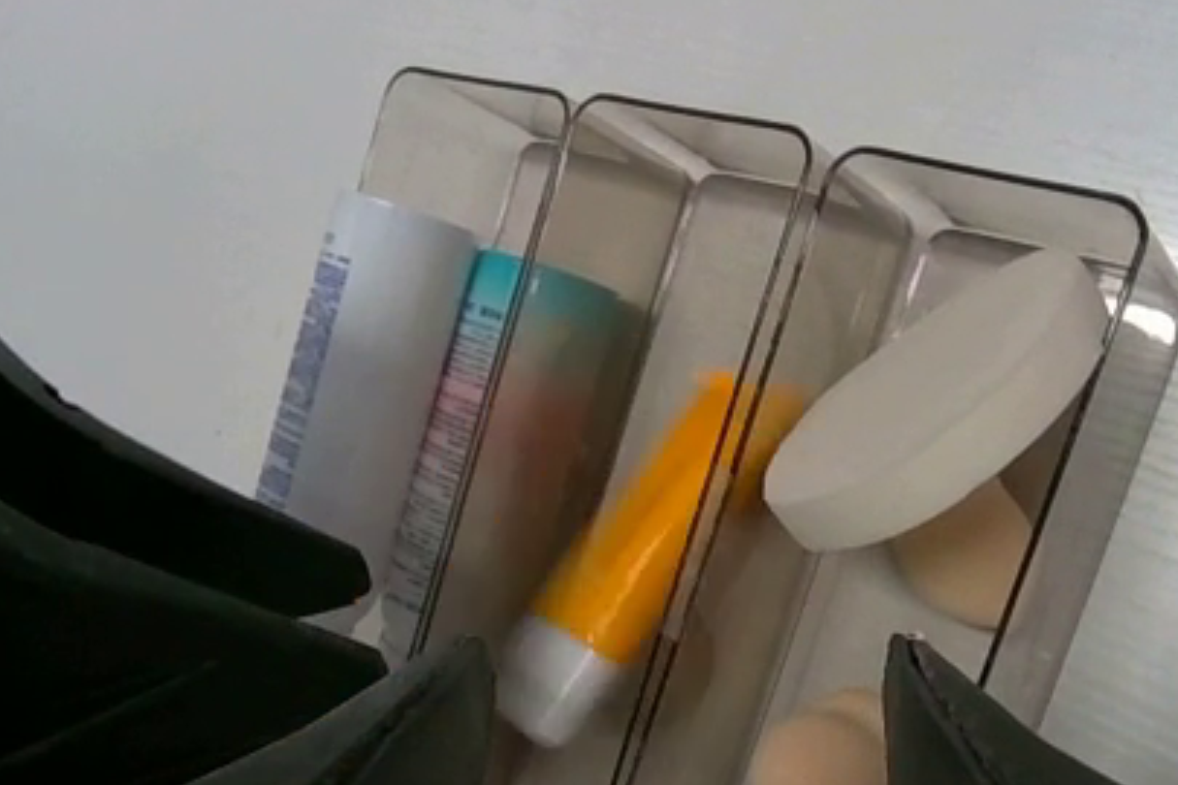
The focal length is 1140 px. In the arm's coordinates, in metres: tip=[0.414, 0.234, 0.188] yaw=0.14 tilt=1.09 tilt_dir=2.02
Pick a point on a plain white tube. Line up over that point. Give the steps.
Plain white tube: pixel (394, 263)
Going straight down, the gripper lands at: (1047, 673)
Offset right in the picture ~ -0.163 m
Offset up in the picture ~ 0.116 m
Picture right, in the arm's axes = (cos(yaw), sin(yaw)) = (cos(0.14), sin(0.14)) = (0.990, 0.140)
Picture up, in the arm's axes = (-sin(yaw), cos(yaw)) = (-0.140, 0.990)
Move = offset right * picture right + offset up * picture up = -0.163 * (0.990, 0.140) + 0.116 * (-0.140, 0.990) = (-0.178, 0.092) m
Target = tip + move = (0.414, 0.234) + (-0.178, 0.092) = (0.236, 0.326) m
Length of the move = sqrt((-0.178)**2 + 0.092**2) = 0.200 m
Lined up before the move (within 0.02 m)? 0.200 >= 0.02, so no
